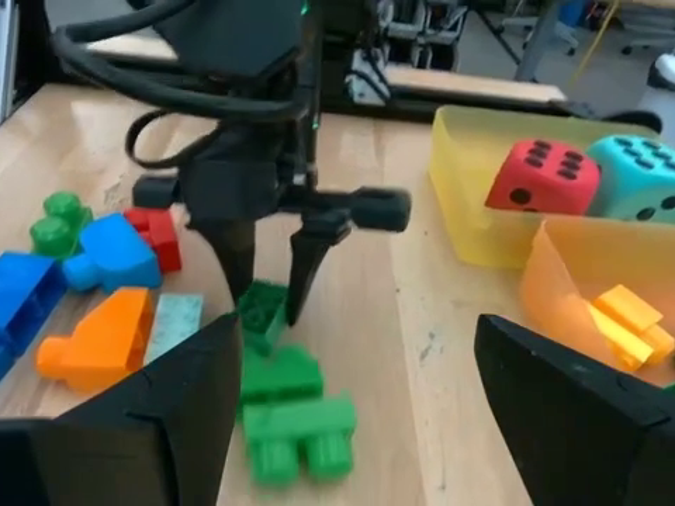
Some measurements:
Q: If a pan meant to centre the cyan die at <647, 182> went the right way but far too far, which edge of the view would the cyan die at <647, 182> drift toward, right or left?
A: Left
Q: If the arm swaps the places of the red die at <547, 177> and the pale teal plastic brick at <179, 309>, which way does the pale teal plastic brick at <179, 309> travel in the image, left or right?
A: Right
Q: Should someone behind the camera, looking the same way, grab the pale teal plastic brick at <179, 309> with their right or left hand if they want to reach across their body?
A: Right
Q: If I flick the yellow brick at <625, 308> sideways toward whichever left-or-right border of the image is farthest, does it go right or left?
A: Left
Q: Suppose the picture is rotated 270 degrees counterclockwise. Is the cyan die at <647, 182> then in the top or bottom half?
A: Bottom
Q: Does the yellow brick at <625, 308> fall inside the right half of the frame?
A: Yes
